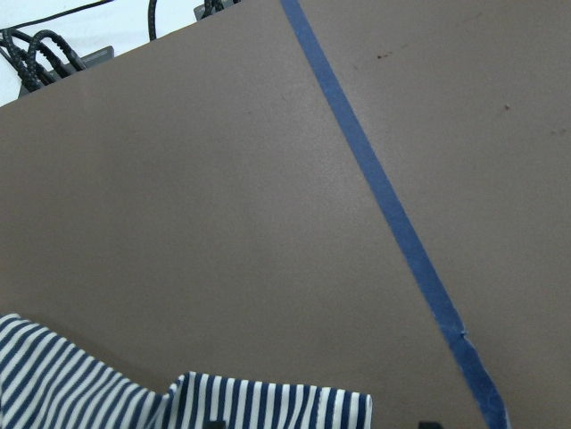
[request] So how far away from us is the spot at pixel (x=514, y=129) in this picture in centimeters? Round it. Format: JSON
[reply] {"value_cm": 21}
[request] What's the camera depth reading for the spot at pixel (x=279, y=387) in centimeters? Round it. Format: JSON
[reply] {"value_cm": 19}
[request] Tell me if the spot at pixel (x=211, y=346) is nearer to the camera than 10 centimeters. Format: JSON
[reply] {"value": false}
